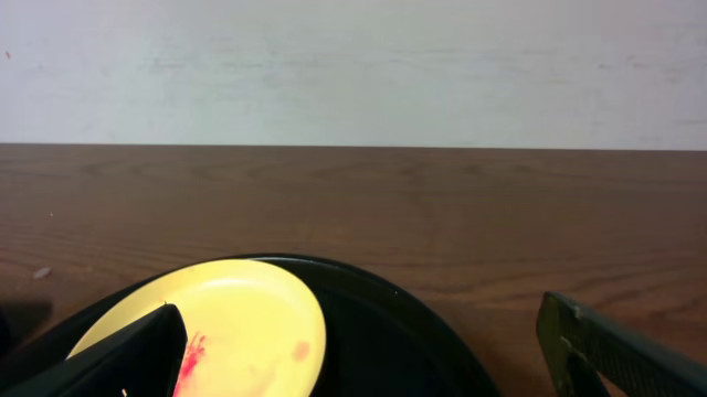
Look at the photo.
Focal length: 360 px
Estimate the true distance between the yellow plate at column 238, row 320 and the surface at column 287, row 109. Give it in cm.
My estimate is 40.2cm.
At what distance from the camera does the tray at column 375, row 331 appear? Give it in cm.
That's 28.8cm.
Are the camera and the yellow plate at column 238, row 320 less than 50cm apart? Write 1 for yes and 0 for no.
1
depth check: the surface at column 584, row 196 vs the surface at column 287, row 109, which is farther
The surface at column 287, row 109, it's more distant.
